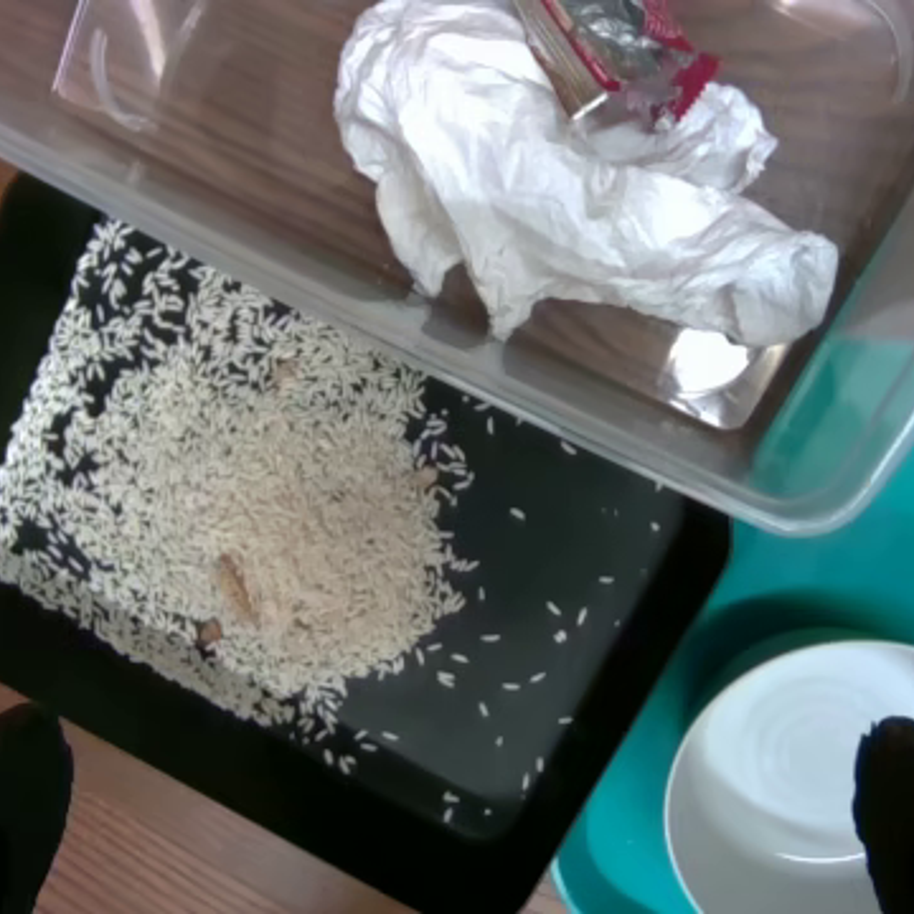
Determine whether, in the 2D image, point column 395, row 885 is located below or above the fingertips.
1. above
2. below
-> 2. below
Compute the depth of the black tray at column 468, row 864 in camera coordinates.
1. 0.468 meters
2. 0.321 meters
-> 2. 0.321 meters
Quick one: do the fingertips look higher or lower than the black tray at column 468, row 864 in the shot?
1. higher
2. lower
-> 1. higher
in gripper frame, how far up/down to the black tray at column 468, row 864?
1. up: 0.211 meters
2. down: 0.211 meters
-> 2. down: 0.211 meters
